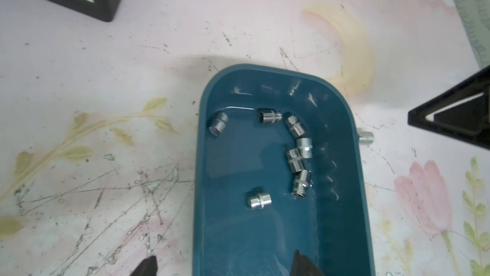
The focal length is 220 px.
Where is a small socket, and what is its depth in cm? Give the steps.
Location: (217, 124)
Opposite edges: (212, 134), (225, 113)
Size in the image = √((225 − 212)² + (134 − 113)²) = 25 px
Real size ≈ 2.6 cm
Depth = focal length × real size / size in the image = 220 × 2.6 / 25 = 22.9 cm
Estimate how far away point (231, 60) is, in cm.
28.6
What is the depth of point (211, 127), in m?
0.24
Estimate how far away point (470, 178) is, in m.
0.36
